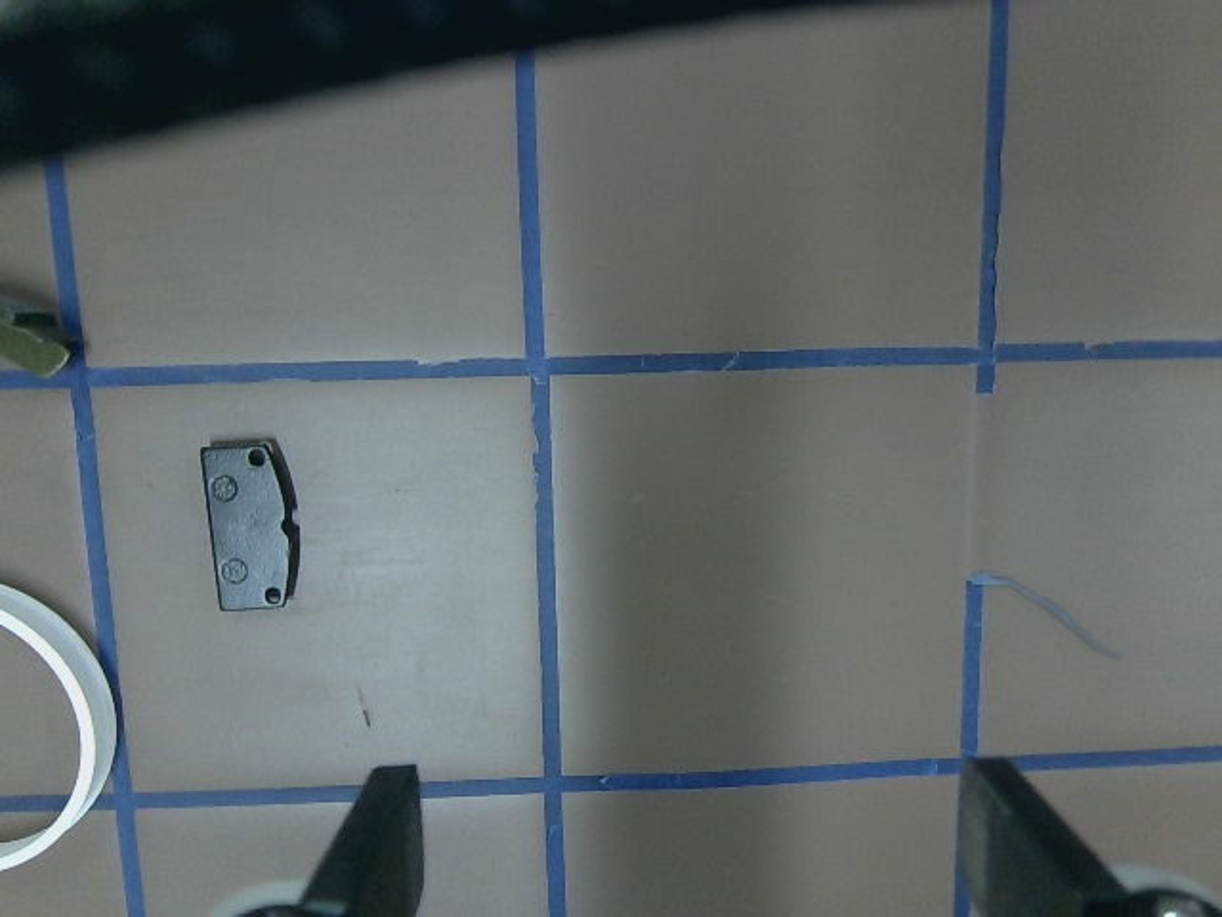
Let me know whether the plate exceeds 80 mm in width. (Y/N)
N.

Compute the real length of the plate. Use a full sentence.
From one end to the other, the plate is roughly 91 mm.

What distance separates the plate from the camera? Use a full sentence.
The image puts the plate at a depth of 469 mm.

